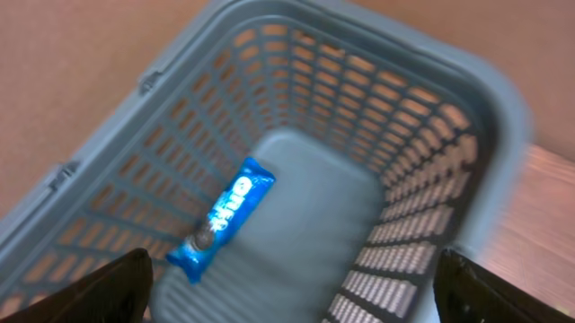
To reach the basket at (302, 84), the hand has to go right.
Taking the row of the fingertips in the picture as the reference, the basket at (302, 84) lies above it.
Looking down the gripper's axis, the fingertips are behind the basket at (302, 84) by 31.6 centimetres.
